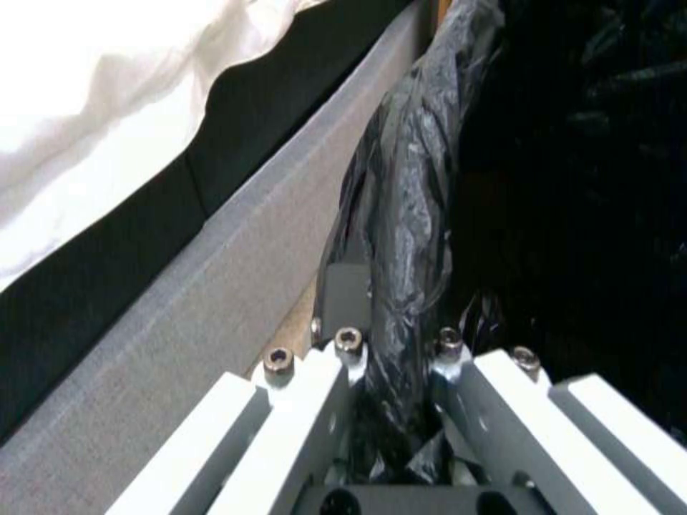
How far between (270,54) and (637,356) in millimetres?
453

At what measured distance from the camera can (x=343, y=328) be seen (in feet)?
0.324

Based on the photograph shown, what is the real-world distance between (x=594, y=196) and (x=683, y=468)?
0.169 meters

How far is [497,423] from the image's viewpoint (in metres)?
0.078

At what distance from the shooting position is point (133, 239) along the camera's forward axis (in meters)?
0.346

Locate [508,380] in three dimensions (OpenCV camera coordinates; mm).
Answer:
(38, 21, 79)

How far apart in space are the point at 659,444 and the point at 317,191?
52.5cm

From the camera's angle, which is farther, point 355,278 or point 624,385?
point 624,385

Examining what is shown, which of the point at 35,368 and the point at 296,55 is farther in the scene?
the point at 296,55

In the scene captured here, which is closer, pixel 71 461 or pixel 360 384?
pixel 360 384

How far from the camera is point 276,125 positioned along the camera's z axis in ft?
1.673

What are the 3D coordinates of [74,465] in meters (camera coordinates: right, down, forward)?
(-0.251, 0.146, 0.323)

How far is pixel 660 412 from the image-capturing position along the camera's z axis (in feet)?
0.656

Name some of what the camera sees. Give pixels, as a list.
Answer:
- folded black bag [401,237]

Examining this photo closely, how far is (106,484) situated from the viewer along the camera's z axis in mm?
356

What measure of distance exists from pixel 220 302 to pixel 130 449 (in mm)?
149

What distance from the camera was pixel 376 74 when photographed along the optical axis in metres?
0.705

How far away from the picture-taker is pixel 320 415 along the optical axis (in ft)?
0.251
